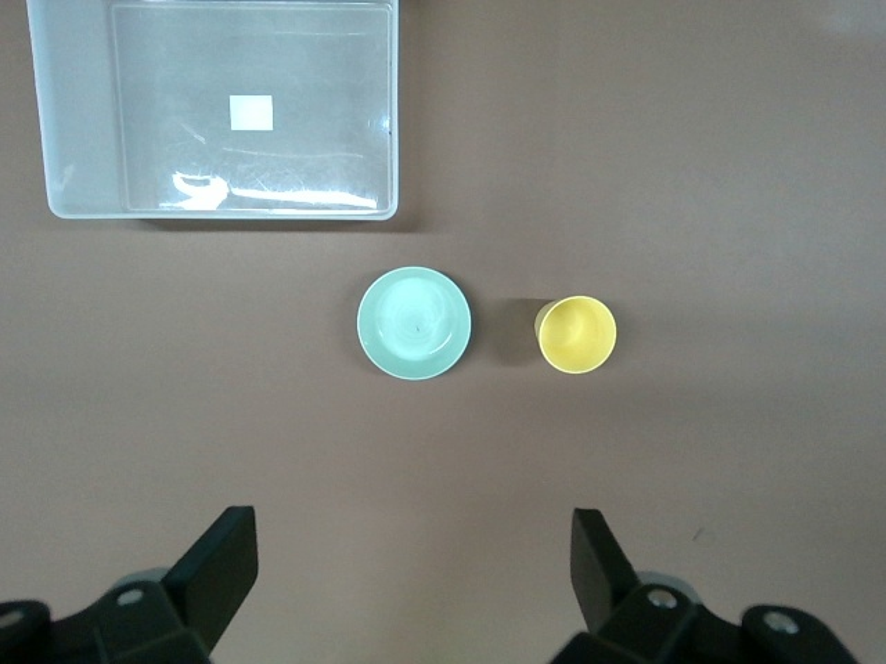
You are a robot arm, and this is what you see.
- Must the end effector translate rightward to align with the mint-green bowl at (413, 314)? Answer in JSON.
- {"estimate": false}
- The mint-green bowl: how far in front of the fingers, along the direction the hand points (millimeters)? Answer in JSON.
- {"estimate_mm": 443}
